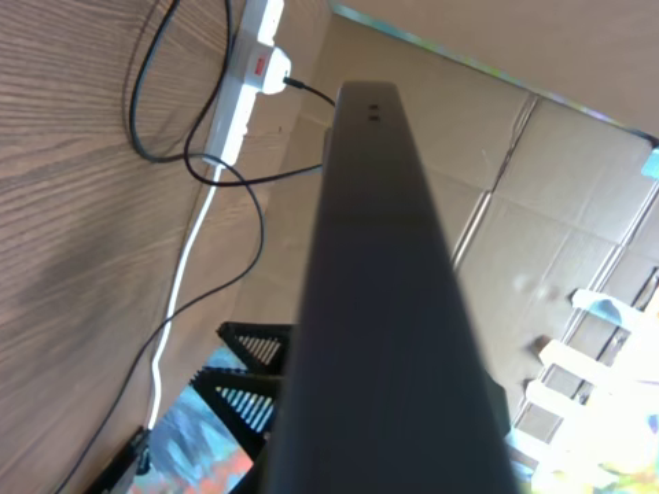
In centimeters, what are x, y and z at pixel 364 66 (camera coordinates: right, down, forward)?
(7.3, -37.6, 92.6)

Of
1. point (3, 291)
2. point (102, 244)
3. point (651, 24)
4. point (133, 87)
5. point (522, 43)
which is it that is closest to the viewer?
point (3, 291)

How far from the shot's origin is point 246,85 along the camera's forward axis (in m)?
0.514

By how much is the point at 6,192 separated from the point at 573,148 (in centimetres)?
96.2

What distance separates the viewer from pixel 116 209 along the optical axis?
1.274 feet

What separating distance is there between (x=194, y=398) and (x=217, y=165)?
2.793 feet

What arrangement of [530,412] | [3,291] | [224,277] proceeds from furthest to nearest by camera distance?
[530,412], [224,277], [3,291]

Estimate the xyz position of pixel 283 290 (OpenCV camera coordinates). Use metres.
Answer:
(-0.110, 0.103, 1.071)

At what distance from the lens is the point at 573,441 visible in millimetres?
1094

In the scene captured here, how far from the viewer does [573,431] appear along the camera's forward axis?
3.565 ft

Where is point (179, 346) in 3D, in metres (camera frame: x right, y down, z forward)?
(-0.255, 0.169, 0.757)

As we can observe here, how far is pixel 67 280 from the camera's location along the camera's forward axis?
361mm

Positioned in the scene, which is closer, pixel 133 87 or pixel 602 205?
pixel 133 87

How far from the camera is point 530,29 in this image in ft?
1.855

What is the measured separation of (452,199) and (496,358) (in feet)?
1.327

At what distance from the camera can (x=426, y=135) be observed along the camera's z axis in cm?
94.2

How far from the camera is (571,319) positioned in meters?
1.008

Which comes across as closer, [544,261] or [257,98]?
[257,98]

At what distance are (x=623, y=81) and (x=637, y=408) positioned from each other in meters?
0.825

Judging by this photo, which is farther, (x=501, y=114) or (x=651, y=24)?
(x=501, y=114)

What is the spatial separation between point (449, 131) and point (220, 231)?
52.3 cm

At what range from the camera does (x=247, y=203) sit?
0.832 meters

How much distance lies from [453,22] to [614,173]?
0.506m
